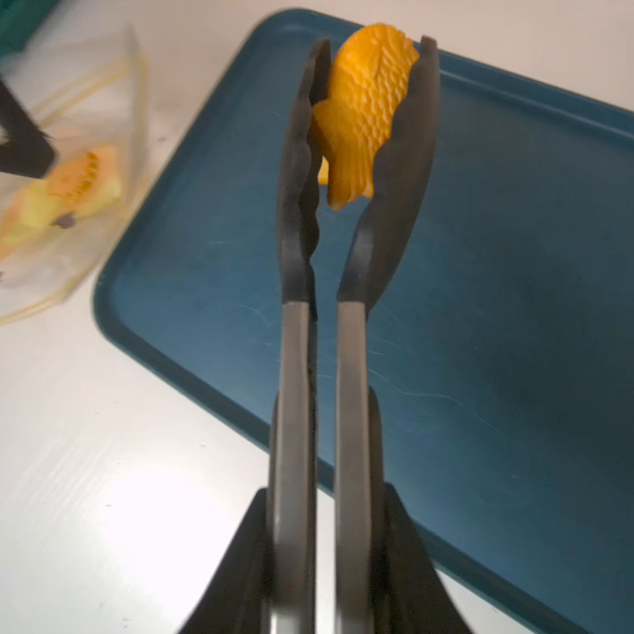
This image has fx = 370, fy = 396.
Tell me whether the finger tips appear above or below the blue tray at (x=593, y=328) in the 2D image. Below
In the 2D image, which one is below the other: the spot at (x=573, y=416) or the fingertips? The fingertips
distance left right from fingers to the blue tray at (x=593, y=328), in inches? Right: 6.1 in
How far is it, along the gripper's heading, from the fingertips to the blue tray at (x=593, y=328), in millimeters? Around 118 mm
